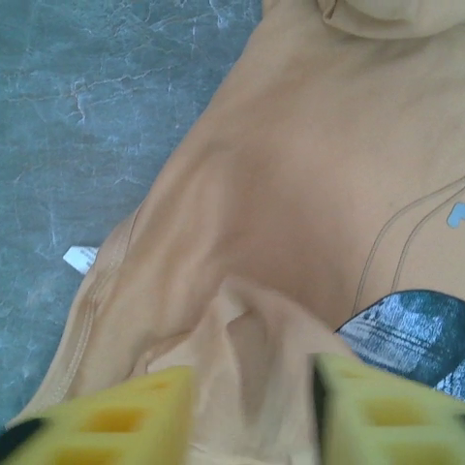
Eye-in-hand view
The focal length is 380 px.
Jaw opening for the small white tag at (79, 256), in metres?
0.014 m
